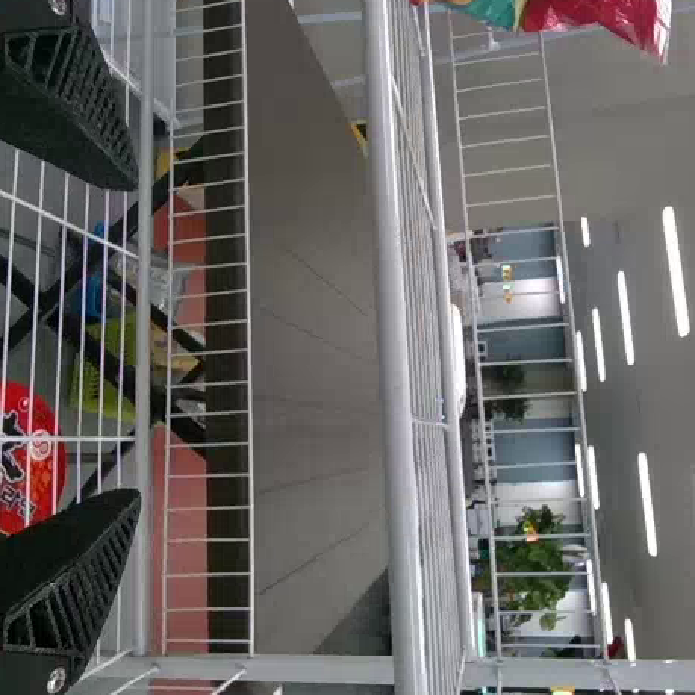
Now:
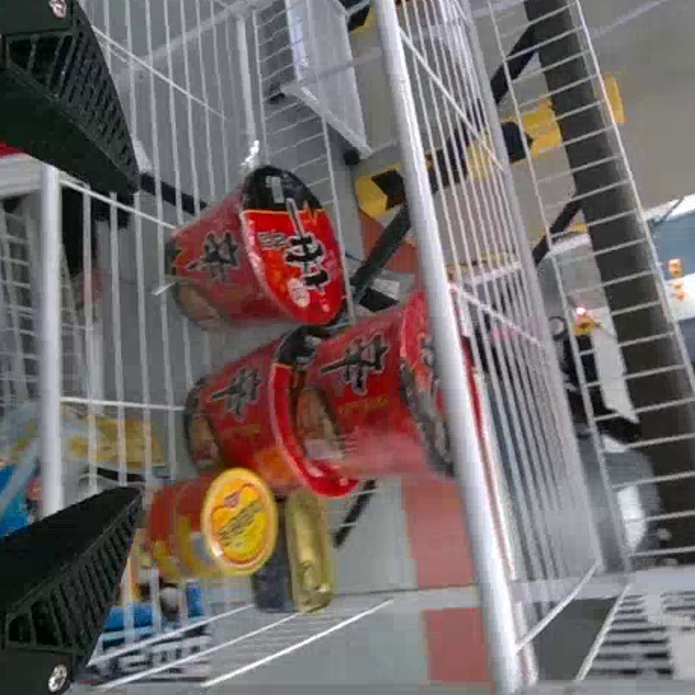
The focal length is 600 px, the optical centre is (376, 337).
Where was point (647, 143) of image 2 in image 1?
[510, 167]
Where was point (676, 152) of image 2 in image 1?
[533, 180]
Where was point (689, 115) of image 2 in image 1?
[551, 151]
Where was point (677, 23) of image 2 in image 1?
[558, 62]
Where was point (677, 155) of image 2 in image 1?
[534, 183]
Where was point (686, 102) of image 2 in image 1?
[551, 138]
